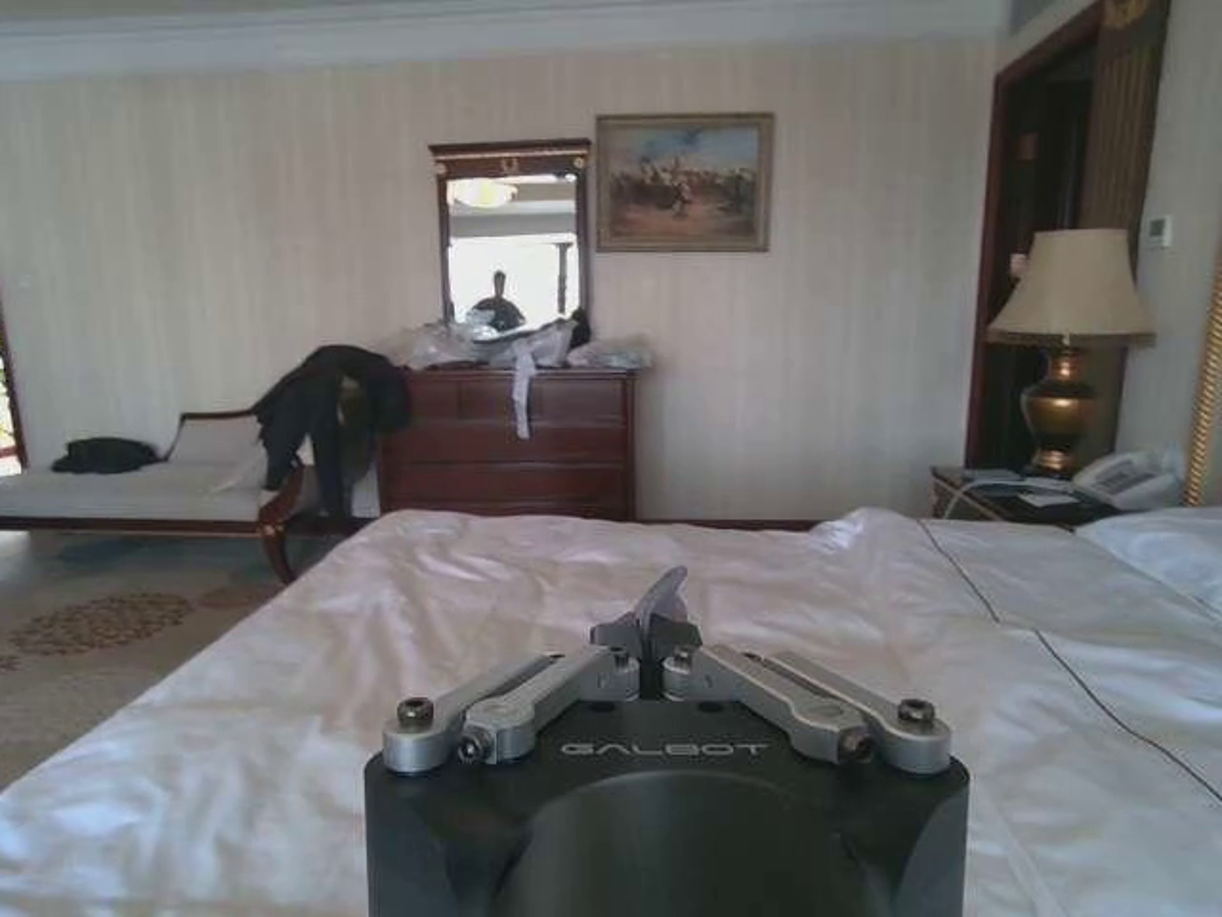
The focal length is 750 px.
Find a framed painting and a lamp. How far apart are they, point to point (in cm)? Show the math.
Framed painting: pixel (686, 182), depth ≈ 348.4 cm
Lamp: pixel (1070, 325), depth ≈ 208.7 cm
Offset in the image plane ≈ 131.0 cm
Depth offset = 348.4 - 208.7 = 139.7 cm
Distance = √(offset in the image plane² + depth offset²) = √(131.0² + 139.7²) = 191.5 cm
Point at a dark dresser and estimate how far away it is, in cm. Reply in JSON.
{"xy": [506, 446], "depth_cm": 330.6}
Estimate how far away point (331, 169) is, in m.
3.624
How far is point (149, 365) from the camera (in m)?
3.900
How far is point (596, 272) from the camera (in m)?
3.612
